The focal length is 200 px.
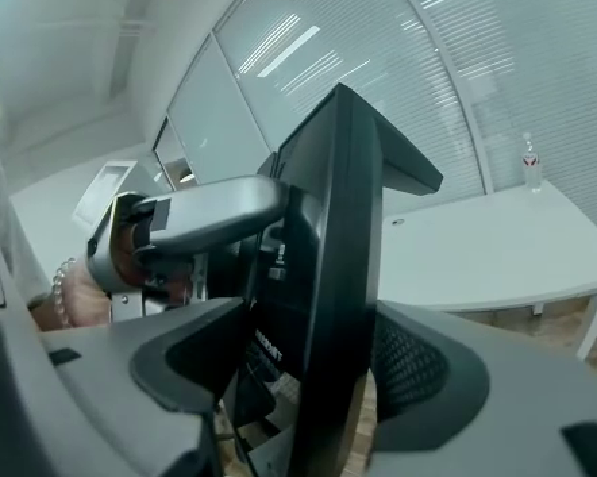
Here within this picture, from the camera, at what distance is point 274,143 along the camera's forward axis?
3.987ft

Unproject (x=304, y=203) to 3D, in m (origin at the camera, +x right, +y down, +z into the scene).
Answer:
(0.003, -0.018, 0.103)

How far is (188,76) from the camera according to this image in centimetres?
128.8

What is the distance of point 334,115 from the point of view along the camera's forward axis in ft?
0.308

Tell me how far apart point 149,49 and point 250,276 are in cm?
278.2

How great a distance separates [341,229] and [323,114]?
0.067 metres

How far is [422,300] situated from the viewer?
543 millimetres

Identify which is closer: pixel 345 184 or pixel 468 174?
pixel 345 184

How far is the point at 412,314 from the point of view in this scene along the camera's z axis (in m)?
0.085

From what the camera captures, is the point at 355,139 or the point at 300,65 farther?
the point at 300,65

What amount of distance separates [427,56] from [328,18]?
0.508 metres

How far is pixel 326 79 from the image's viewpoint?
82.4 centimetres

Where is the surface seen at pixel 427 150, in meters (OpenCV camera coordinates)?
(0.591, -0.387, 0.771)

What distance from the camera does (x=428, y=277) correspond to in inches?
23.27

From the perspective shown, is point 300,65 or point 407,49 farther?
point 300,65

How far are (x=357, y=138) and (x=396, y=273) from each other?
27.65 inches

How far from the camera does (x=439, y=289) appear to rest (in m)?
0.532

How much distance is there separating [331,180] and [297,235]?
3.2 cm

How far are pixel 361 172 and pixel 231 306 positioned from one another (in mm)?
97

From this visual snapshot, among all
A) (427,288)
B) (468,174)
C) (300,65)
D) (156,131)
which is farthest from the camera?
(156,131)

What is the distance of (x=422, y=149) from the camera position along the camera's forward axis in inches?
30.78

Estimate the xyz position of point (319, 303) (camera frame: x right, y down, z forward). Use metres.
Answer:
(0.009, 0.028, 0.088)

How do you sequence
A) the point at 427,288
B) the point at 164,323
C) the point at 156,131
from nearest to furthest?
the point at 164,323 < the point at 427,288 < the point at 156,131
